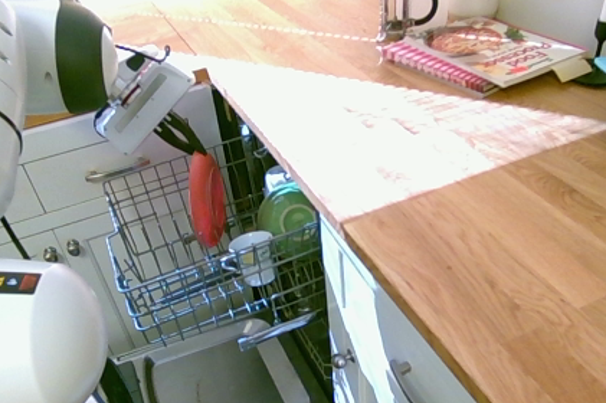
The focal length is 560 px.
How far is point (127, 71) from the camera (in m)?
0.973
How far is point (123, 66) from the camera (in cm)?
97.0
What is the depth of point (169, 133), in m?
1.045
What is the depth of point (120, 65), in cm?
96.9
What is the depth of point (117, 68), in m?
0.971
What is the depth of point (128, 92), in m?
0.995
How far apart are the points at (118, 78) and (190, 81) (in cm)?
12.2
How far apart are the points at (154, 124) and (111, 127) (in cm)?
8.0
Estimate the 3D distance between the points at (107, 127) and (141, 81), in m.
0.115
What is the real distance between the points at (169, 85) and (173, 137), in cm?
9.6
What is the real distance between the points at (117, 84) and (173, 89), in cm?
9.5
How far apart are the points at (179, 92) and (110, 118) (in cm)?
14.0
